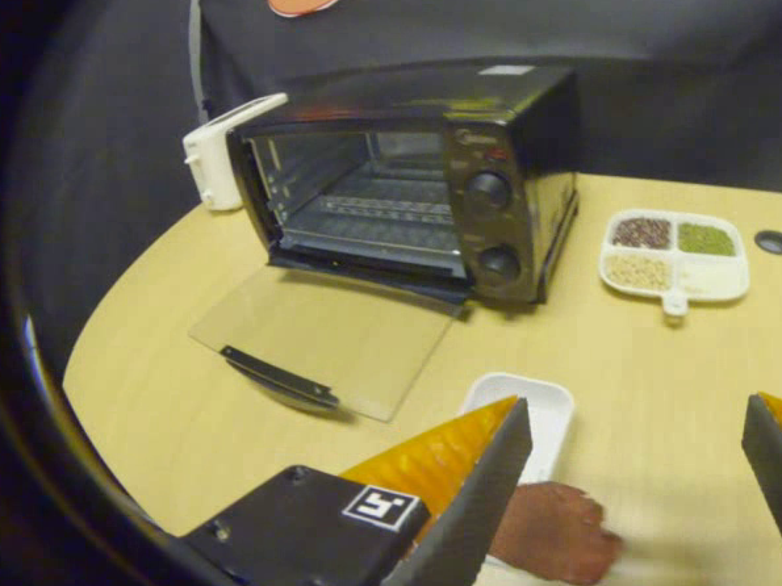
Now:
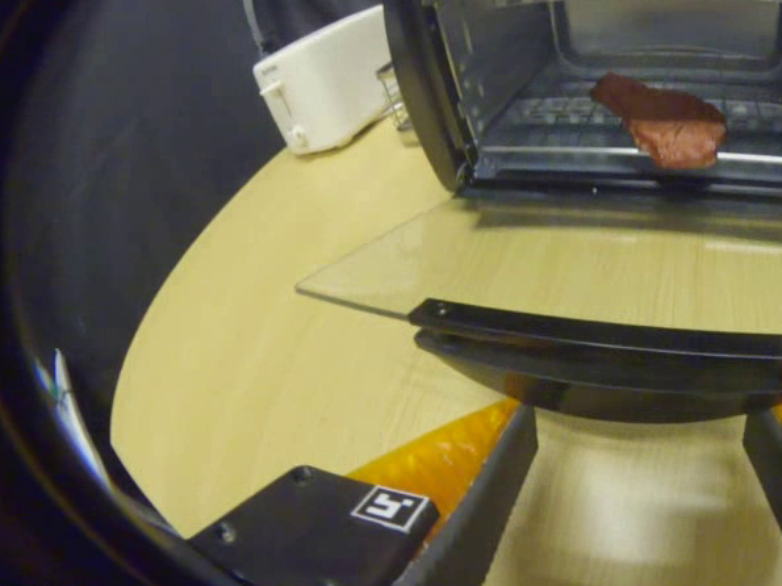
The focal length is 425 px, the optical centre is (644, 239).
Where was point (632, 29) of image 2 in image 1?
[422, 136]
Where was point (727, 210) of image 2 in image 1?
[409, 285]
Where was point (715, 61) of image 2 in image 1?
hidden
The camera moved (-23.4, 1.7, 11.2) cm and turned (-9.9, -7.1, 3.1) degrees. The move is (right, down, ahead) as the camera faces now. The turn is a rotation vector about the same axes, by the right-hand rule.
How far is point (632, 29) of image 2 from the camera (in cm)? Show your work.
In image 1: (422, 136)
Lens distortion: too large to triangulate
Estimated depth ~ 38.4 cm
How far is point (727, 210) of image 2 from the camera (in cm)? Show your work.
In image 1: (409, 285)
Lens distortion: too large to triangulate
Estimated depth ~ 25.8 cm
